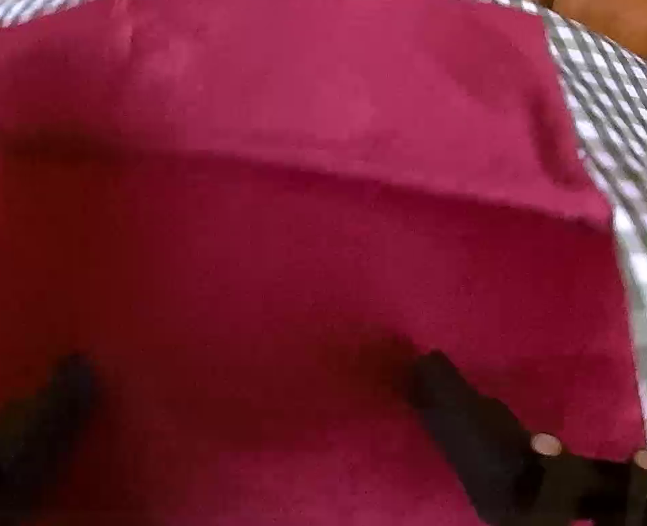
[request] Can you tell me which is farther away, the spot at pixel x=234, y=208 or the spot at pixel x=119, y=498?
[reply] spot at pixel x=234, y=208
[request] I'd like the distance from the camera to the spot at pixel x=262, y=34. (Unit: m)
[reply] 0.182
[request] Work out how far the spot at pixel x=501, y=323 is from the camera's viewpoint. (Unit: m)
[reply] 0.126
[request] What is the Euclidean distance between the spot at pixel x=104, y=239 and the spot at pixel x=294, y=390? (Unit: m)
[reply] 0.081
[request] Not the pixel distance, the real one: how far is the spot at pixel x=501, y=323 from the spot at pixel x=262, y=34? (Unit: m)
[reply] 0.168
[request] What distance is the spot at pixel x=104, y=239 from the camera at? (Unit: m)
[reply] 0.127
[request] Work out how far the spot at pixel x=169, y=336 is from the spot at pixel x=234, y=208. (Unit: m)
[reply] 0.049
[request] I'd like the distance from the camera to the spot at pixel x=169, y=336. (Unit: m)
[reply] 0.113
